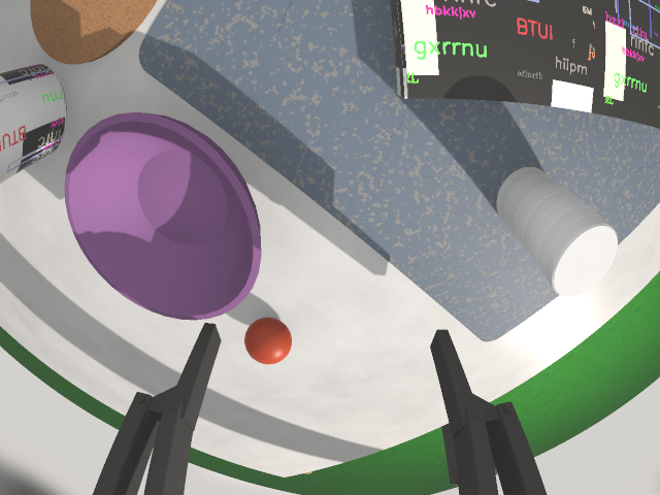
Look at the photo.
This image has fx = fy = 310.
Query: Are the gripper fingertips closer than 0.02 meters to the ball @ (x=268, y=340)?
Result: no
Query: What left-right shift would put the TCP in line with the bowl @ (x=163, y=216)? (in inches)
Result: left: 3.1 inches
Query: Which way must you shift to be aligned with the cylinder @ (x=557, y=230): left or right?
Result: right
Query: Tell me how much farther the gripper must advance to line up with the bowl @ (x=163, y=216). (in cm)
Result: 2.7 centimeters
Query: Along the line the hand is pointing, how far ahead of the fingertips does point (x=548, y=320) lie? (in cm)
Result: 2.4 centimeters
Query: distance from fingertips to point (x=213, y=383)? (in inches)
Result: 5.8 inches
